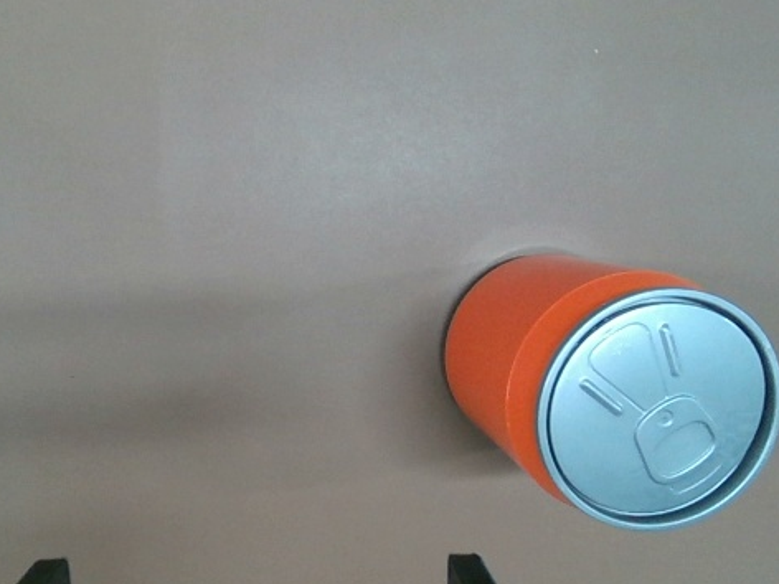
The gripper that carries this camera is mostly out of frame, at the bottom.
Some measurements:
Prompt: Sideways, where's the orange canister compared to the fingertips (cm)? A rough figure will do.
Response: Estimate: 23 cm to the right.

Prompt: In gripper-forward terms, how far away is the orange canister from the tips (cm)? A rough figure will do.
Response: Looks like 25 cm.

